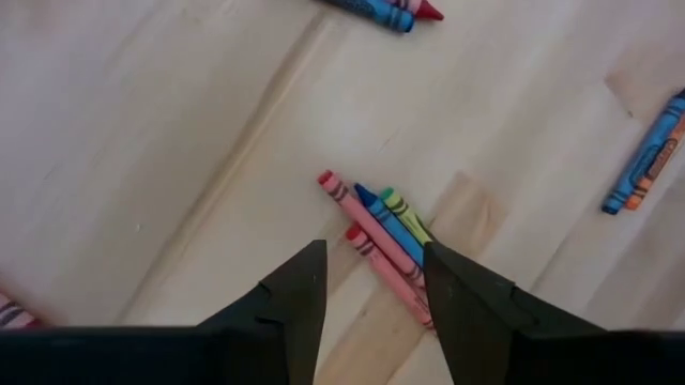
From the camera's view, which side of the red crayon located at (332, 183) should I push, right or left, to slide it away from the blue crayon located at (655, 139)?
Right.
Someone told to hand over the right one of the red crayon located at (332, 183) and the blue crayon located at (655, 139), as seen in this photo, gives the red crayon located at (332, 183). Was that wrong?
Yes.
